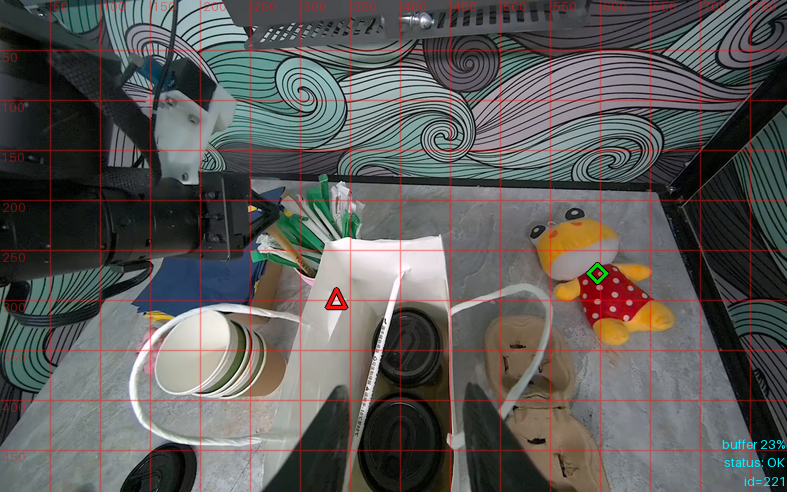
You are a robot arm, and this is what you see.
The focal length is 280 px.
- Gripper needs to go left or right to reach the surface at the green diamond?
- right
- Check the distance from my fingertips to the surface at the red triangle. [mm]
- 186 mm
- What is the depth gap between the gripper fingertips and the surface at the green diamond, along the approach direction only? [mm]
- 288 mm
